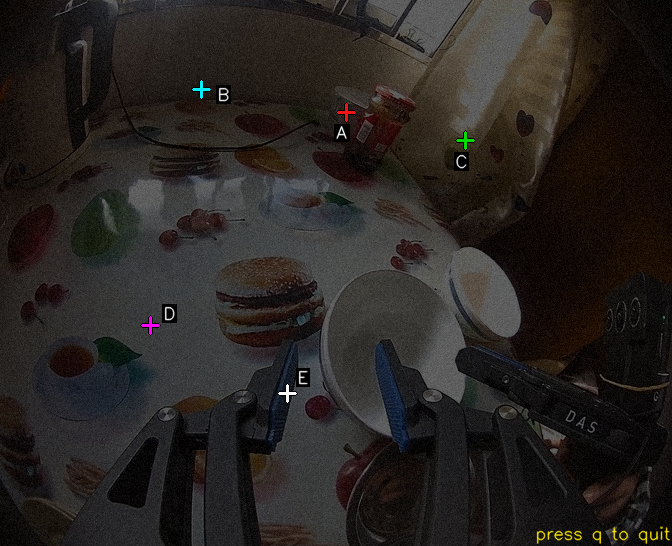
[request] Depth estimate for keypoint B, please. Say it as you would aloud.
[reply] Three hundred forty millimetres.
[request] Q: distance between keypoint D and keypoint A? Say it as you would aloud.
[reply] Three hundred ninety-six millimetres.
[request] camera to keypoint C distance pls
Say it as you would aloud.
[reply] Four hundred twenty-one millimetres.
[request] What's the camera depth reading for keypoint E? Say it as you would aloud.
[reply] Ninety millimetres.
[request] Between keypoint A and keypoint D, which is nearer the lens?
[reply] Keypoint D.
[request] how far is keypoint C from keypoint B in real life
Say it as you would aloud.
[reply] Five hundred thirty-four millimetres.
